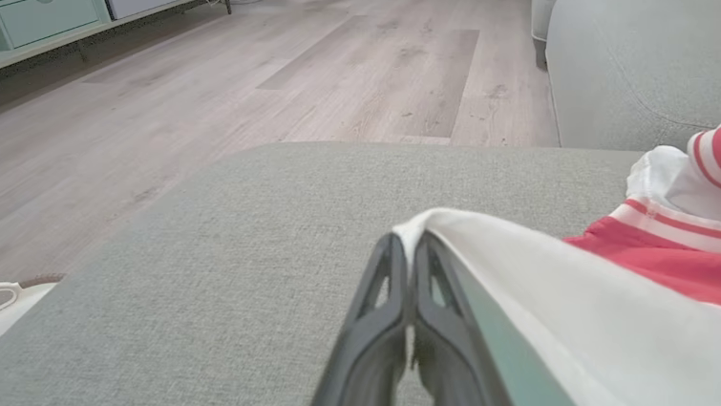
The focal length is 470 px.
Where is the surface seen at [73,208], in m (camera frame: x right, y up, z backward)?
(-0.629, -0.013, -1.080)

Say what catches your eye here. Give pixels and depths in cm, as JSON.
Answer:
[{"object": "pale wooden floor", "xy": [332, 66], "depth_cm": 182.7}]

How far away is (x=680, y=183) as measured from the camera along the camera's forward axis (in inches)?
8.79

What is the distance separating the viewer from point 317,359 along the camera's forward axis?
21.2 centimetres

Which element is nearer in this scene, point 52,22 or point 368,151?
point 368,151

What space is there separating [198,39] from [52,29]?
0.673m

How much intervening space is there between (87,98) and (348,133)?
3.245 feet

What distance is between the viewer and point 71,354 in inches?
9.52

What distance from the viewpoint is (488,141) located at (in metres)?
1.202

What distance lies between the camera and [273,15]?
2699mm

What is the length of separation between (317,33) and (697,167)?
2.226 metres

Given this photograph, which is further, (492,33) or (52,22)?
(492,33)

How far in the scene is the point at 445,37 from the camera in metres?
2.080

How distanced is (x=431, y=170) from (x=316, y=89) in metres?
1.324

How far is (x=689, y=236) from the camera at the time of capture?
190 millimetres

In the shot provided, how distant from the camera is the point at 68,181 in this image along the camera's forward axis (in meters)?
1.189

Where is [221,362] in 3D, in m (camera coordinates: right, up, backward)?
(-0.064, -0.073, -0.220)

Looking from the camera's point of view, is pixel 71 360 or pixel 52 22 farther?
pixel 52 22
